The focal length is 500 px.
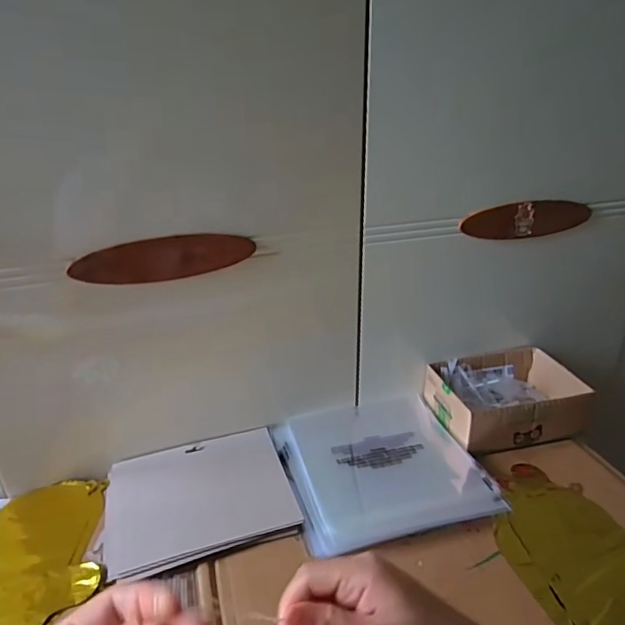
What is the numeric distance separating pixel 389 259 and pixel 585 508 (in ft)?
1.28

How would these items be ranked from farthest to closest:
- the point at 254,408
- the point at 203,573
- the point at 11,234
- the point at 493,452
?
the point at 254,408 → the point at 493,452 → the point at 11,234 → the point at 203,573

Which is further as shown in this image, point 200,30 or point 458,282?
point 458,282

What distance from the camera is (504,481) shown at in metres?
0.61

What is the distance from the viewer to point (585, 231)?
0.75 metres

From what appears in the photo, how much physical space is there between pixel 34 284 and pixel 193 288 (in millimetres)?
200

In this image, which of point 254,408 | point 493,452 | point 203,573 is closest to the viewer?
point 203,573

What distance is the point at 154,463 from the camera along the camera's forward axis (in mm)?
632

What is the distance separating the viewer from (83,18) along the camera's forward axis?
0.64m

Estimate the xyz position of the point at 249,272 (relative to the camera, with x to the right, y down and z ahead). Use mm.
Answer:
(-89, -58, 718)

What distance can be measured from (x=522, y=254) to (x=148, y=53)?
2.005 feet

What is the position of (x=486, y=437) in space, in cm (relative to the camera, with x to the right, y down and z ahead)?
(22.4, 16.0, 64.6)

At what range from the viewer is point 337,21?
0.68 m

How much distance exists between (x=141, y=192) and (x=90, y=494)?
0.40 m

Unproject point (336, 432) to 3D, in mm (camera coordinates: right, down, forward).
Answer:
(35, 174, 725)

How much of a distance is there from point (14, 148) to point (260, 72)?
0.33 m

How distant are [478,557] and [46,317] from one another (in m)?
0.55

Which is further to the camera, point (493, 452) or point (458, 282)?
point (458, 282)

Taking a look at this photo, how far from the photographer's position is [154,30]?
0.67 metres

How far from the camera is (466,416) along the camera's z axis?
63.6cm

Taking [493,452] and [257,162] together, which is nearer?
[493,452]

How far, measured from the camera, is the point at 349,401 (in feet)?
2.40

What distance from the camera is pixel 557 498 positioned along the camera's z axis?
23.20 inches
